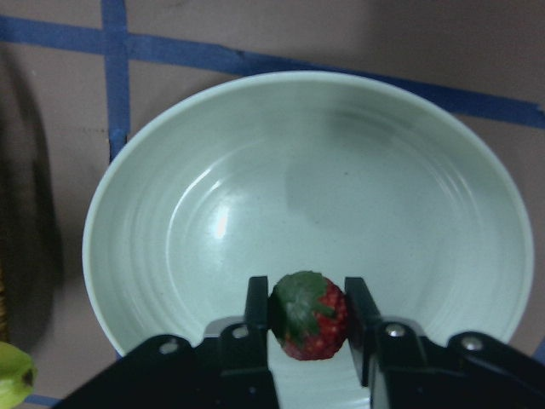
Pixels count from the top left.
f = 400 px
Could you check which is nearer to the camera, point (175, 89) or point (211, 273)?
point (175, 89)
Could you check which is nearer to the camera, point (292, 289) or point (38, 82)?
point (292, 289)
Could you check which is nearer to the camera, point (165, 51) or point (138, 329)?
point (165, 51)
